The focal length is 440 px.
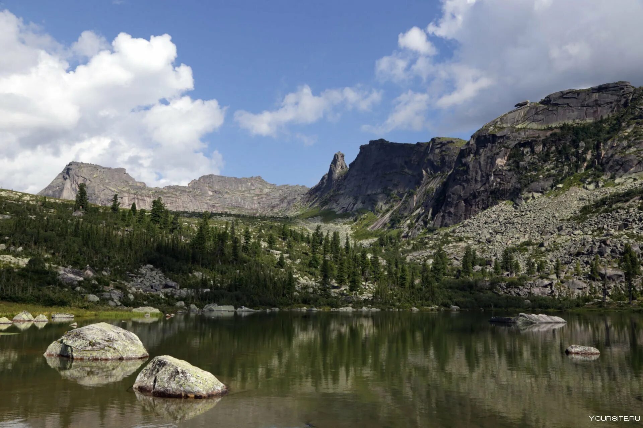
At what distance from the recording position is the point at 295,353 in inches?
1964

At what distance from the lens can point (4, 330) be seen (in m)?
66.6

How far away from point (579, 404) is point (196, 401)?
2434 cm

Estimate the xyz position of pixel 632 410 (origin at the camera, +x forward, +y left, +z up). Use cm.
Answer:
(2664, -1901, -1206)

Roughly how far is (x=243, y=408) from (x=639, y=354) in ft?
165

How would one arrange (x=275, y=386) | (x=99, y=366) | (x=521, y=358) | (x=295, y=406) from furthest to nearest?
(x=521, y=358), (x=99, y=366), (x=275, y=386), (x=295, y=406)

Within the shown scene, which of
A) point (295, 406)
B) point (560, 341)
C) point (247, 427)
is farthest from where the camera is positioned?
point (560, 341)

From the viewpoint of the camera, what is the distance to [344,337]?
2736 inches

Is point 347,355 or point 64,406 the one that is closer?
point 64,406

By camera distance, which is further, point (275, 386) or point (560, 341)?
point (560, 341)

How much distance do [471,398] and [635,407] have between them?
32.3ft

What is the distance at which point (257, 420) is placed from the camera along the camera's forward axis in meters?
23.3

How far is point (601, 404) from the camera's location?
28.0 meters

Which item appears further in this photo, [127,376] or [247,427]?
[127,376]

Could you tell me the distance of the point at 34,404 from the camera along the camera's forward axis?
25.5 metres

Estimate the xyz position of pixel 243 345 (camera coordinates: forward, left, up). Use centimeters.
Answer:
(5581, 999, -1686)

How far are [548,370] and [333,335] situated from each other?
1423 inches

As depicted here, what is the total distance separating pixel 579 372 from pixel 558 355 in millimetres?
11688

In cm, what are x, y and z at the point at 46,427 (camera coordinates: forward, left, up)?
(2127, 1344, -1043)

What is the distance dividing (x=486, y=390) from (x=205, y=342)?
36.8 meters

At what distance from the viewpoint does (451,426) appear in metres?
22.8

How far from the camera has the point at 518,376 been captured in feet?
126

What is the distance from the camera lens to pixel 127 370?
36938 mm
